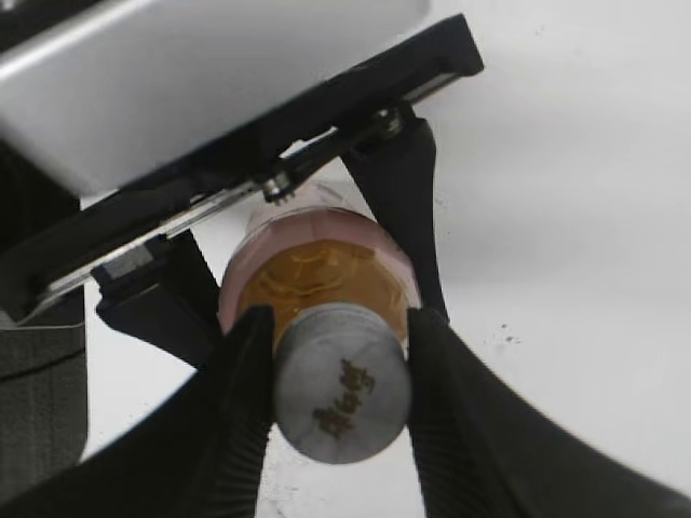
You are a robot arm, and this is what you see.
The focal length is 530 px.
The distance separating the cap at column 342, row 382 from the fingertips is 1.7 centimetres.
